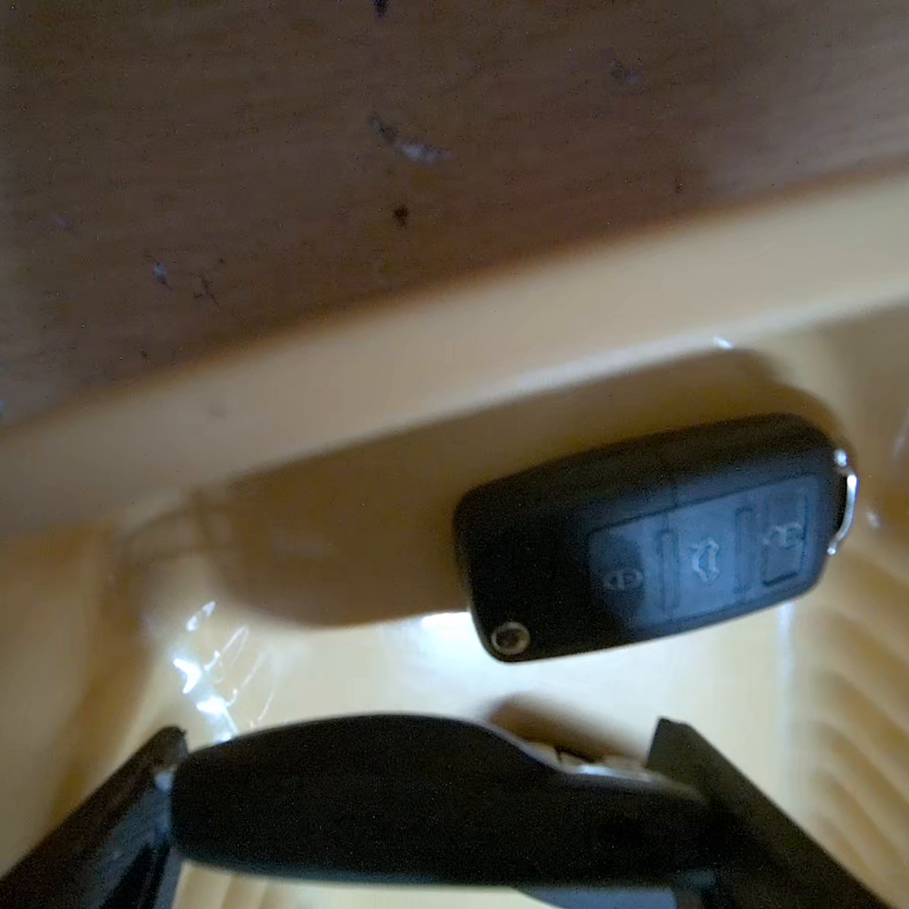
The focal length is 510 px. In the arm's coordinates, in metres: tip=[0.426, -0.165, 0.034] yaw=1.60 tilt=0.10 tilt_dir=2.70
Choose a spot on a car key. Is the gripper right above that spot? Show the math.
Car key: pixel (440, 795)
Going straight down, the gripper lands at: (409, 663)
Error right in the picture ≈ 0.003 m
Error up in the picture ≈ 0.018 m (measured in the arm's xy plane; from this camera angle, the point appears below the landing spot)
Picture right, in the arm's axes = (cos(yaw), sin(yaw)) = (cos(1.60), sin(1.60)) = (-0.029, 1.000)
Picture up, in the arm's axes = (-sin(yaw), cos(yaw)) = (-1.000, -0.029)
Move = error right * picture right + error up * picture up = 0.003 * (-0.029, 1.000) + 0.018 * (-1.000, -0.029) = (-0.018, 0.002) m
Goal = tip + move = (0.426, -0.165) + (-0.018, 0.002) = (0.408, -0.163) m
Distance to move = sqrt((-0.018)^2 + 0.002^2) = 0.018 m
Lined up (within 0.02 m)? 0.018 < 0.02, so yes
